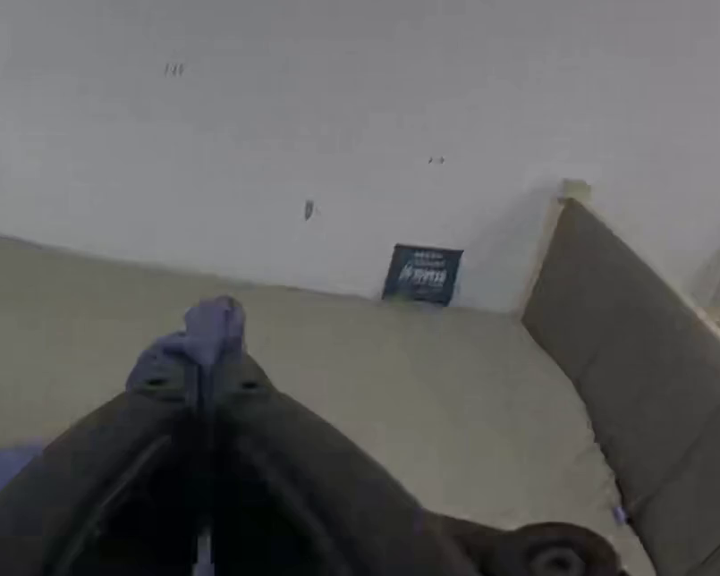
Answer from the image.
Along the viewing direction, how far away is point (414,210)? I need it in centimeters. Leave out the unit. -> 117.5
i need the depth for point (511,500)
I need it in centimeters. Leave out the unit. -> 75.8
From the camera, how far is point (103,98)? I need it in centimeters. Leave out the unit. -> 93.6
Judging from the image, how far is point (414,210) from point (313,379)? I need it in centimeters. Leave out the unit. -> 46.4
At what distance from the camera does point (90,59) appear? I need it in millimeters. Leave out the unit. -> 885
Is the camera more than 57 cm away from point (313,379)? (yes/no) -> Yes.
